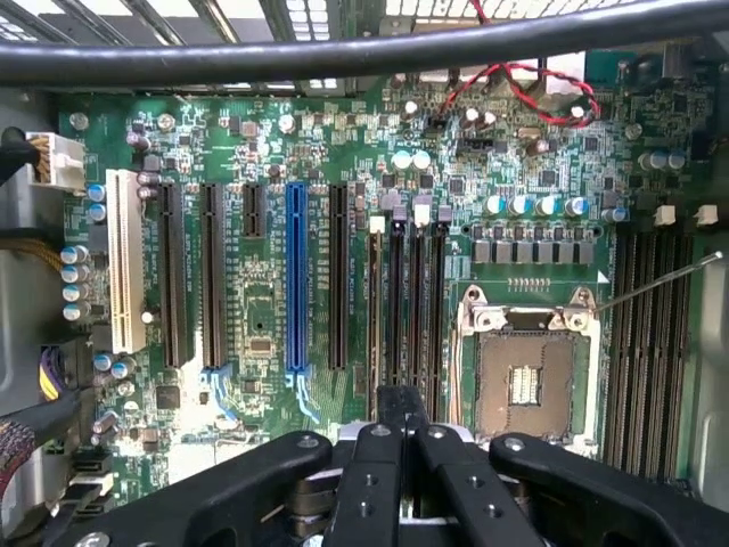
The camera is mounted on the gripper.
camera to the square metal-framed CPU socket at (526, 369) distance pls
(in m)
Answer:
Around 0.229 metres.
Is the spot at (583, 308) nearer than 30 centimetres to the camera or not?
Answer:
yes
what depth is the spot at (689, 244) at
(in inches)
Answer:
Its depth is about 8.8 inches.
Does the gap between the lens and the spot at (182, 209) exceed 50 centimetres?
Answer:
no
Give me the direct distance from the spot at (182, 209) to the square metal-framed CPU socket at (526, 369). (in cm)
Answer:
It comes to 19.2 centimetres.
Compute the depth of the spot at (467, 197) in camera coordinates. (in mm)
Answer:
About 223 millimetres.
